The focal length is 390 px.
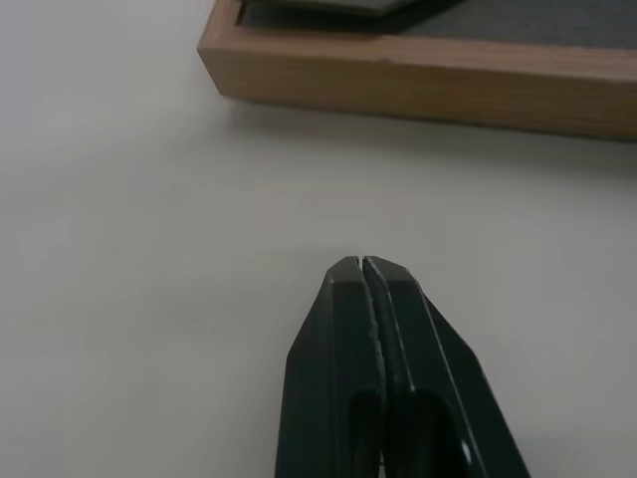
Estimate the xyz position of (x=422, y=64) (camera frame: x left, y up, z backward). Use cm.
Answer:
(-2.9, 4.9, -10.7)

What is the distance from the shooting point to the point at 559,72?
10.2 cm

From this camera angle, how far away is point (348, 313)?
0.068 meters

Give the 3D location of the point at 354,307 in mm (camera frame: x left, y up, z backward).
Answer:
(-6, -12, -70)

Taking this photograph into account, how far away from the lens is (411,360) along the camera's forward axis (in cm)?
6.0

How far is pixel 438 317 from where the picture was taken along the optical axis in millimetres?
66

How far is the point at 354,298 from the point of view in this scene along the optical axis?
0.072 m

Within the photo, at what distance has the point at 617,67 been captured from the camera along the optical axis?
100 millimetres

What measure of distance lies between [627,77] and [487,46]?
35 millimetres

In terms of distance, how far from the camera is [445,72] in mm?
108

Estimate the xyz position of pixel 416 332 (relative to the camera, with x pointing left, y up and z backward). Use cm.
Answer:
(-1.6, -1.5, -6.3)

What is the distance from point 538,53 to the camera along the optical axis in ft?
0.344

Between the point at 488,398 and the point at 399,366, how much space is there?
0.045ft

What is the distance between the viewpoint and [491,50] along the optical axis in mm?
107
